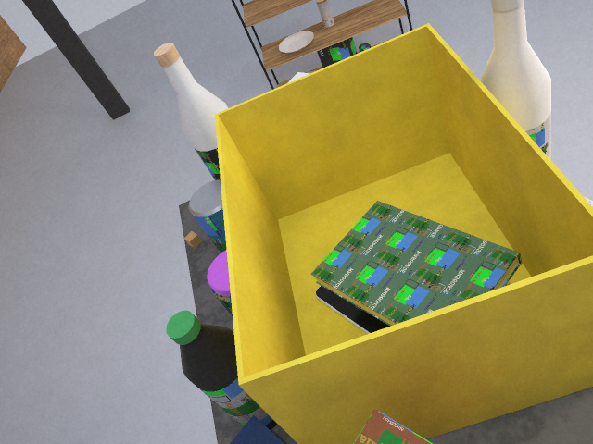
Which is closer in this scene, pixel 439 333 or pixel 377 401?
pixel 439 333

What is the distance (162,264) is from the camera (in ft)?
6.960

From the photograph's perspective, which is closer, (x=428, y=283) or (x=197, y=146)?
(x=428, y=283)

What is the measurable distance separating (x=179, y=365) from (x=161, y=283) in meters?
0.416

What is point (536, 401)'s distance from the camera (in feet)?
1.664

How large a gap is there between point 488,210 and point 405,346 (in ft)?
1.170

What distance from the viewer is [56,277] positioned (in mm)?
2322

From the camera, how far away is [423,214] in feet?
2.370

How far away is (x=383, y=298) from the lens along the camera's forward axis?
0.542 m

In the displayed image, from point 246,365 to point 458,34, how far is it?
2449 mm

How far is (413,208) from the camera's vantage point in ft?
2.414

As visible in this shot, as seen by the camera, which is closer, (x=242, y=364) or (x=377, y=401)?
(x=242, y=364)

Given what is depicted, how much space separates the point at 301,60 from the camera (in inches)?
112.00

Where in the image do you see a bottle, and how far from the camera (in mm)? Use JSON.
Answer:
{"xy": [214, 366], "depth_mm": 496}

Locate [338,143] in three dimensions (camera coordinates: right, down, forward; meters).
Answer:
(0.062, -0.115, 0.738)

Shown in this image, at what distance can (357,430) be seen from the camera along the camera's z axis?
0.484 metres

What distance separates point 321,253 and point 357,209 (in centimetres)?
9.4

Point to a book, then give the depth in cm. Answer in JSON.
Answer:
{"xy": [411, 265], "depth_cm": 55.6}

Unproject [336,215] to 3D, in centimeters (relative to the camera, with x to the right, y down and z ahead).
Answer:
(6.2, -1.1, 78.2)
